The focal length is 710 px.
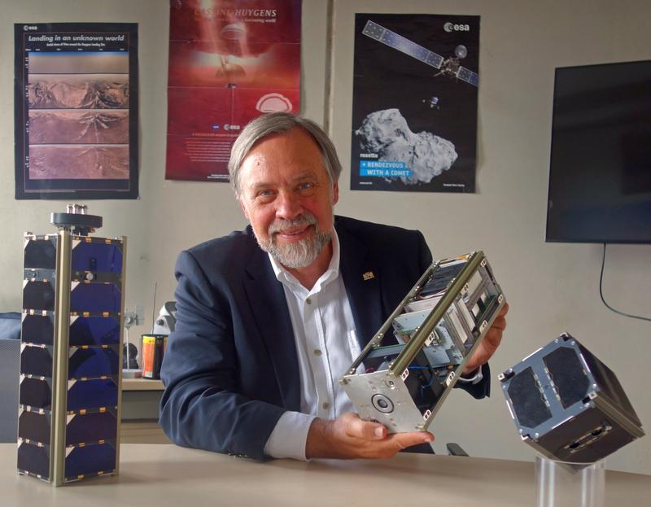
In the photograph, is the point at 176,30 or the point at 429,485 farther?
the point at 176,30

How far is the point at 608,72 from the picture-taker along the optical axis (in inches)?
115

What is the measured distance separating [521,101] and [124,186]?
182cm

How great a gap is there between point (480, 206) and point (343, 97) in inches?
30.9

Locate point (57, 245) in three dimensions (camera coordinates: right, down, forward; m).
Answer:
(-0.38, -0.01, 1.00)

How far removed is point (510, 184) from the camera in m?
3.19

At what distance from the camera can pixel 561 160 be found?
117 inches

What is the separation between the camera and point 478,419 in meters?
3.19

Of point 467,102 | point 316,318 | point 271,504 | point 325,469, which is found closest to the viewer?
point 271,504

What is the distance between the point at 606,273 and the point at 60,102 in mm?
2553

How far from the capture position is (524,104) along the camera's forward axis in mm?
3191

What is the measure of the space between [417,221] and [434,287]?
81.9 inches

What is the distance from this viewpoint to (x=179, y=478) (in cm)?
108

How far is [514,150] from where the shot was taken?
10.5 ft

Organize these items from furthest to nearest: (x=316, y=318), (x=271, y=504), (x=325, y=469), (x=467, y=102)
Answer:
1. (x=467, y=102)
2. (x=316, y=318)
3. (x=325, y=469)
4. (x=271, y=504)

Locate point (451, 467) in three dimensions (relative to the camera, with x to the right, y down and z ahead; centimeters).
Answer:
(21, 36, 119)

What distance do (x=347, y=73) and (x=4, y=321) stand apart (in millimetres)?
1768

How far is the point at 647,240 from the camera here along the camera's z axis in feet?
9.32

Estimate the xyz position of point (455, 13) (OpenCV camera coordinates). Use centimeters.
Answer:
(58, -108, 320)

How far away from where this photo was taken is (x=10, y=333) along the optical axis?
8.38 feet

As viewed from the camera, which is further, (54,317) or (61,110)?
(61,110)

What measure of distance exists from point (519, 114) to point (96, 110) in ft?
6.24
